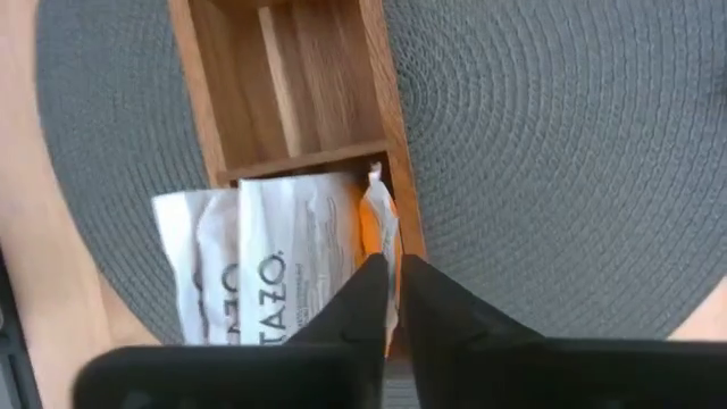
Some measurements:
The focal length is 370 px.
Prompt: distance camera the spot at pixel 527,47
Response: 6.8 in

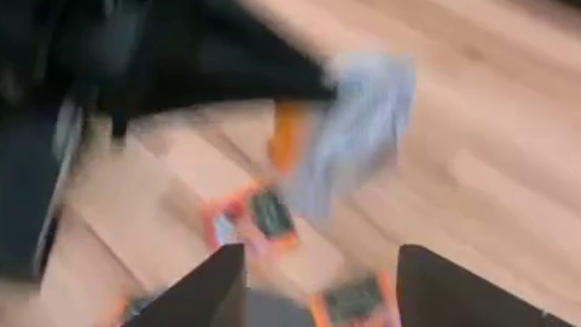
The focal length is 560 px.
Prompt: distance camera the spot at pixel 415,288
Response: 3.8 in

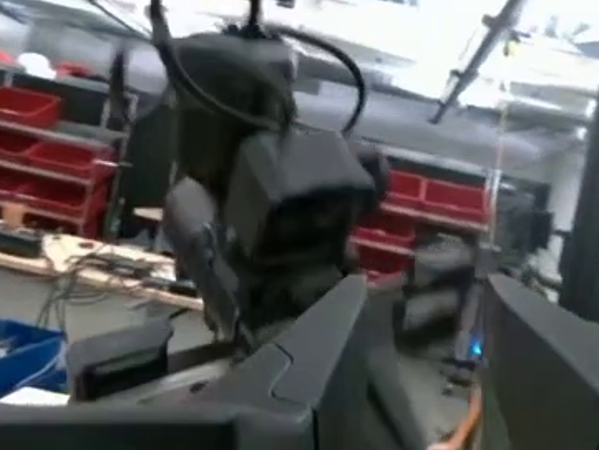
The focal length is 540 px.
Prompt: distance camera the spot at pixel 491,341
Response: 3.7 in

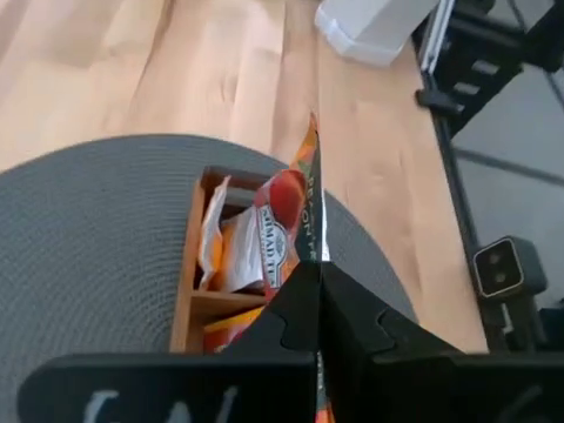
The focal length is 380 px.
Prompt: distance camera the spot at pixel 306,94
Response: 16.7 in

